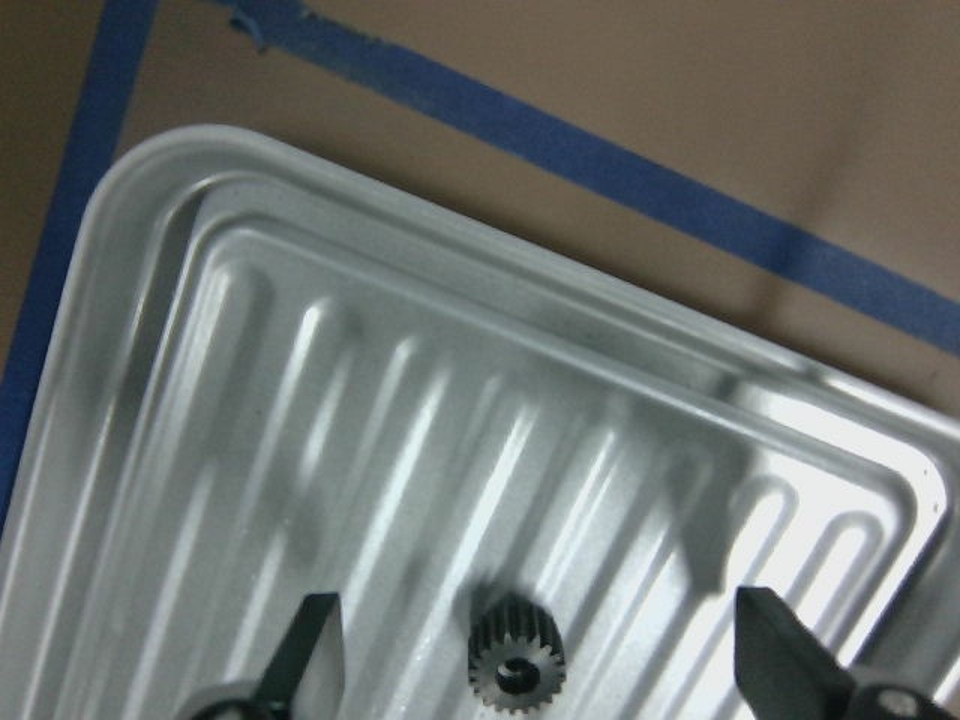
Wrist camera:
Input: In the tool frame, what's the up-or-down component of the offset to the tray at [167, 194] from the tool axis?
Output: 9.3 cm up
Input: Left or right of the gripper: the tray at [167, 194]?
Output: left
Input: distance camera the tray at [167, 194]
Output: 14.1 cm
